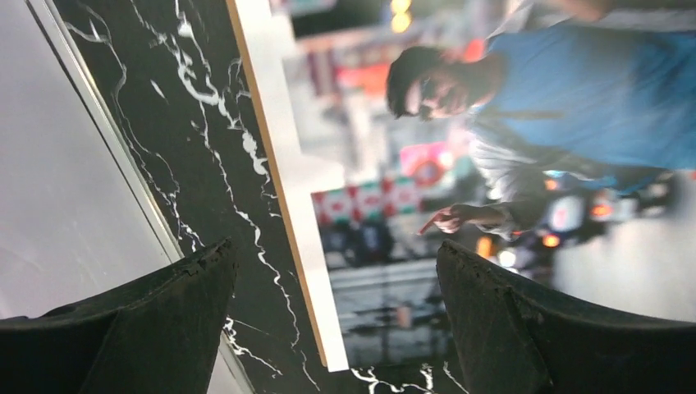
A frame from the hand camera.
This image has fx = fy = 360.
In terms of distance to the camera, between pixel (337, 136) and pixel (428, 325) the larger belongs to pixel (428, 325).
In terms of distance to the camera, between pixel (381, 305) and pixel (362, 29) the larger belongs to pixel (381, 305).
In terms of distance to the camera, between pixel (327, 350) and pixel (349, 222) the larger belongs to pixel (327, 350).
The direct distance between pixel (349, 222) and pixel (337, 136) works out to 5.9 centimeters.
